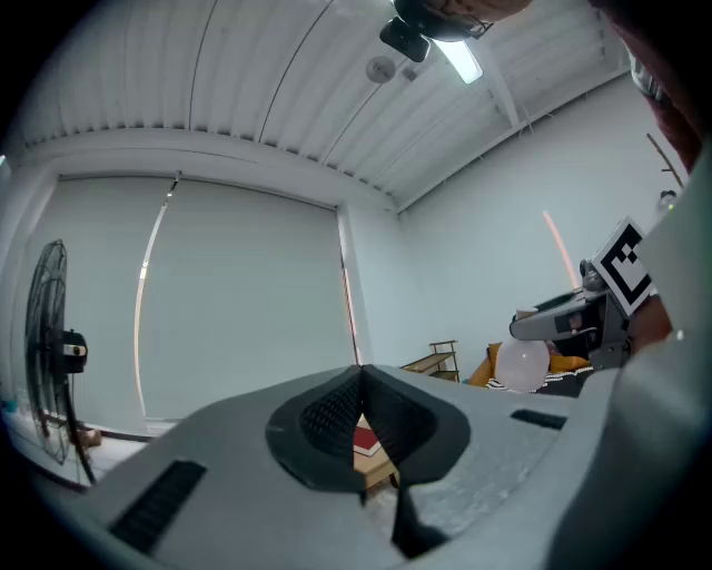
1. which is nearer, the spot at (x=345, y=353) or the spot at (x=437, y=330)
spot at (x=345, y=353)
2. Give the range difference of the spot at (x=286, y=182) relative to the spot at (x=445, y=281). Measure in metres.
-0.45
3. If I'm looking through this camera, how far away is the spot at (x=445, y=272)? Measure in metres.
2.02
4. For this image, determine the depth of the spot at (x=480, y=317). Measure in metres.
1.67
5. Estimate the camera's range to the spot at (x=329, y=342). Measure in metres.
1.45
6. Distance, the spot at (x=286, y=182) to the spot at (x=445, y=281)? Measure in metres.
2.22
